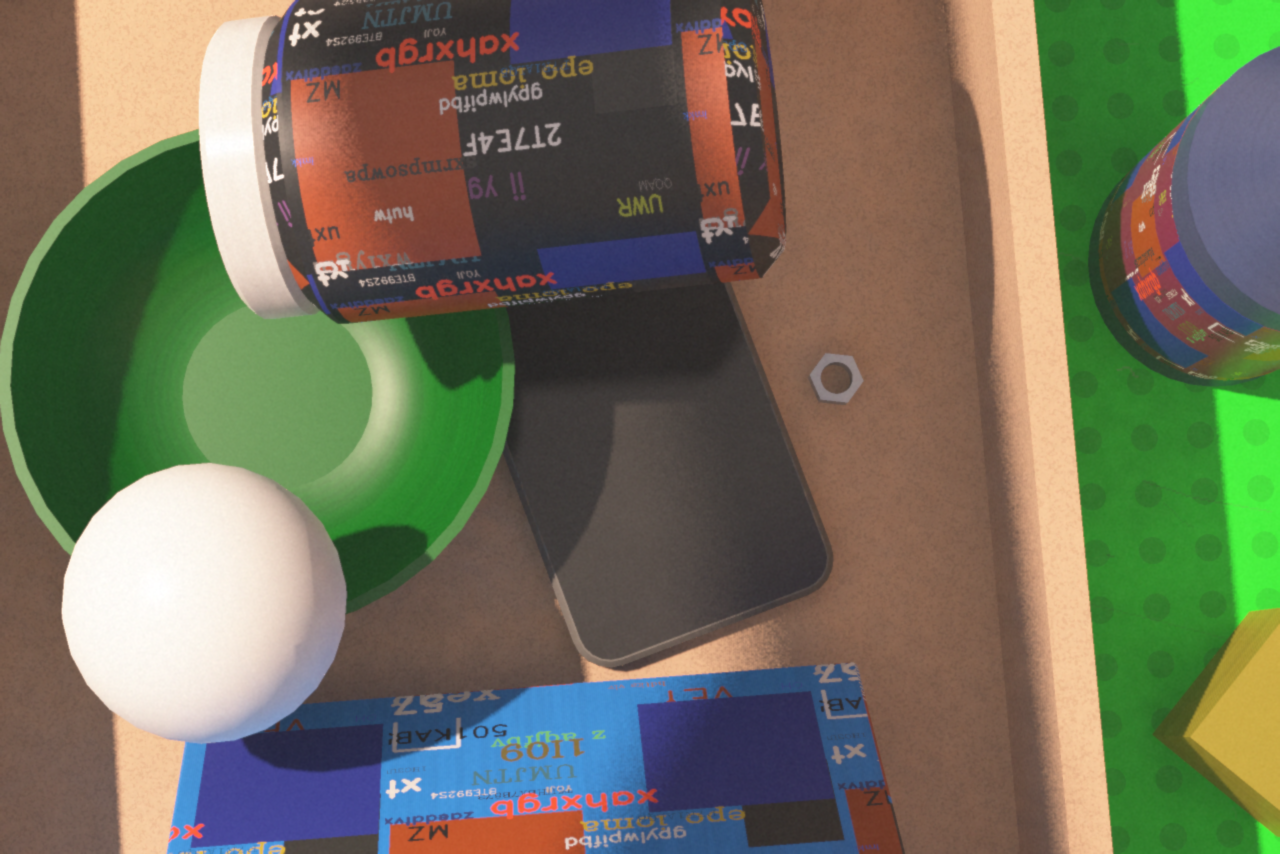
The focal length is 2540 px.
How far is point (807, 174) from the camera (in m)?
0.706
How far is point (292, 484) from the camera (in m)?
0.690
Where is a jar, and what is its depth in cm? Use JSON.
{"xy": [489, 152], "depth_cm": 57.1}
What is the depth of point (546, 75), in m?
0.570
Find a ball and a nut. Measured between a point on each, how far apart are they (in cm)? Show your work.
Ball: at (204, 603), depth ≈ 57.6 cm
Nut: at (840, 362), depth ≈ 69.4 cm
Gap across the image ≈ 16.4 cm
Depth gap = 69.4 - 57.6 = 11.8 cm
Straight-line distance = √(gap across the image² + depth gap²) = √(16.4² + 11.8²) = 20.2 cm
